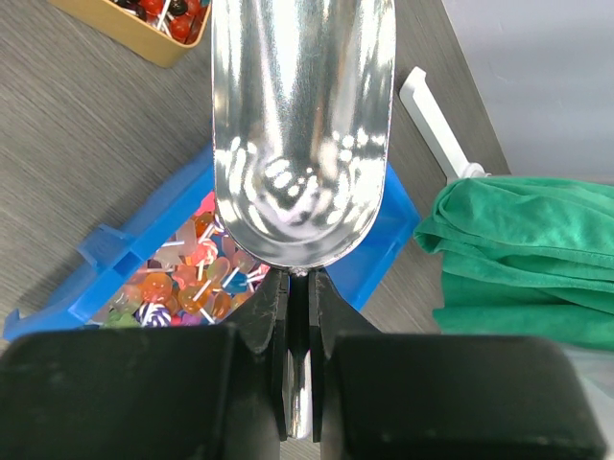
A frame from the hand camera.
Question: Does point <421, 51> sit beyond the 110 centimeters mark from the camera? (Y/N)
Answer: N

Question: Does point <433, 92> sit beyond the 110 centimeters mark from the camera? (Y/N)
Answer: N

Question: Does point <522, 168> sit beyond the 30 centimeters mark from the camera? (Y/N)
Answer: Y

